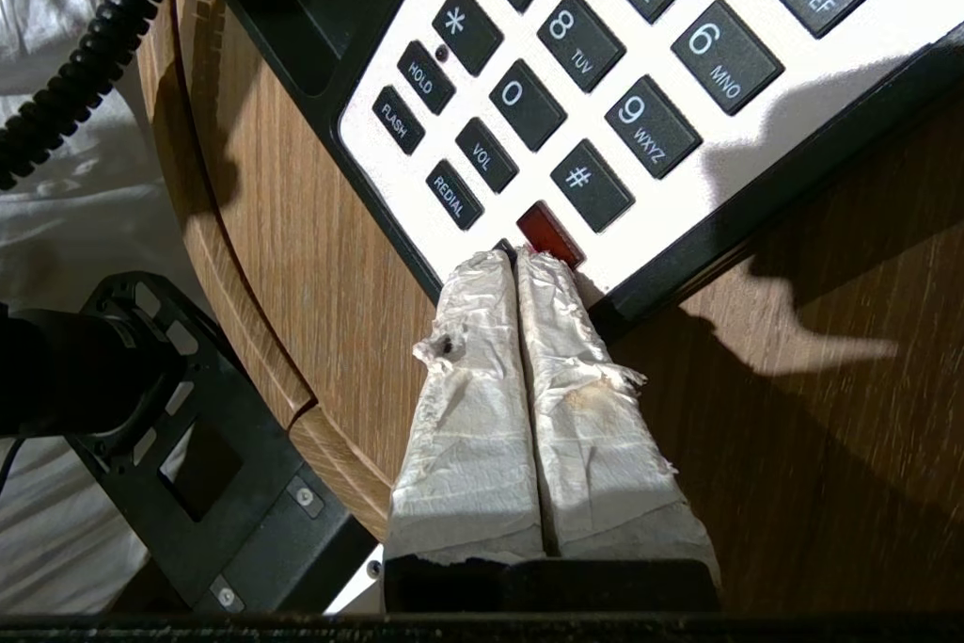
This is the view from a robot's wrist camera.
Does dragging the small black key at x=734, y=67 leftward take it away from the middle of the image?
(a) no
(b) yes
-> (a) no
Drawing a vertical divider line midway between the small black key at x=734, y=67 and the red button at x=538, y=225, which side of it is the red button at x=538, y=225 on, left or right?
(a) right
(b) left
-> (b) left
